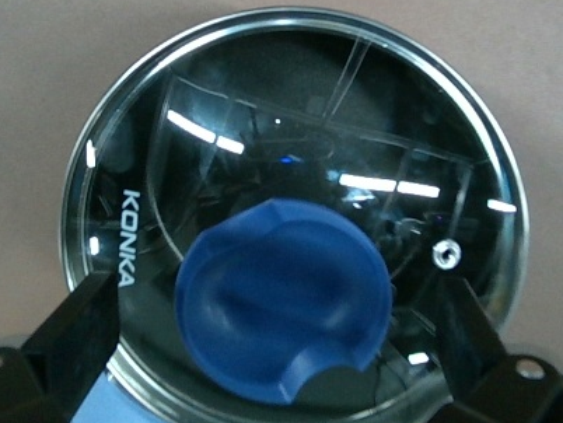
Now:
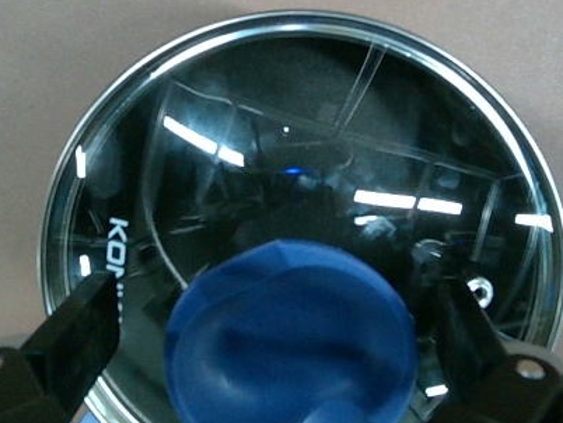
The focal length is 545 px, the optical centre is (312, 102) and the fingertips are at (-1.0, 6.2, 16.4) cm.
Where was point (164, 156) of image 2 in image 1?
[169, 144]
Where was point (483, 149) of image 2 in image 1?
[458, 135]
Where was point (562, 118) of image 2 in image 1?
[529, 107]
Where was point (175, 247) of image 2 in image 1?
[178, 228]
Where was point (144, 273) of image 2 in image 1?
[152, 251]
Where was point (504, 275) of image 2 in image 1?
[479, 250]
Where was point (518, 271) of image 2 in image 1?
[493, 248]
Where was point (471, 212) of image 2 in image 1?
[447, 195]
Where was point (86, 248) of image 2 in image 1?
[96, 230]
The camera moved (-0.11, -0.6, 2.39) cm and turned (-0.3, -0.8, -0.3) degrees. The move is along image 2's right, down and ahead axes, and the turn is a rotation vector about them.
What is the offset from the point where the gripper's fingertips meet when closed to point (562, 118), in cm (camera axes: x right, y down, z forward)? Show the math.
In image 1: (529, 107)
Lens distortion: small
Corrected for the turn = (529, 107) rotated by (0.3, 0.8, 0.3) degrees = (538, 105)
Shift in x = 538 - 562 = -24 px
Pixels from centre = 538 - 312 = 226 px
Depth = (focal length * move right - pixels from centre * move ahead) / shift = (545 * (-0.11) - 226 * 2.39) / (-24) = (-59.95 - 540.14) / (-24) = -600.09 / (-24) = 25.0 cm
Right of the camera = (x - centre x) * depth / focal length = (562 - 312) * 25.0 / 545 = 11.5 cm
Down from the camera = (y - centre y) * depth / focal length = (118 - 102) * 25.0 / 545 = 0.7 cm
From the fingertips = (right, down, depth) - fingertips = (11.5, 0.7, 25.0) - (-1.0, 6.2, 16.4) = (12.5, -5.5, 8.6) cm
If I closed now, would that point be between the fingertips? no
